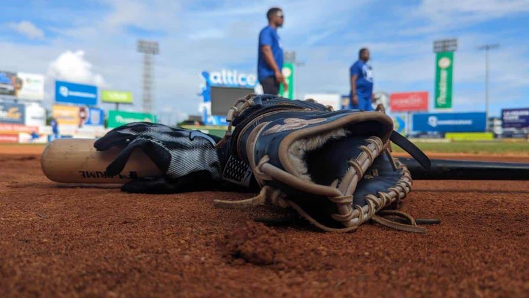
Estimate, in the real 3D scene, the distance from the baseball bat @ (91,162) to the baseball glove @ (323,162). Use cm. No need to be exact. 38 cm
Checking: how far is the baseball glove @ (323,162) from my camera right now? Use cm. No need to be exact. 48 cm
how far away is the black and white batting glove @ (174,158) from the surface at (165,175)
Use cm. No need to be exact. 3 cm
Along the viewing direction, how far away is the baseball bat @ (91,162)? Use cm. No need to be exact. 71 cm
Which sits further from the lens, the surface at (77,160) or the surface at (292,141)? the surface at (77,160)
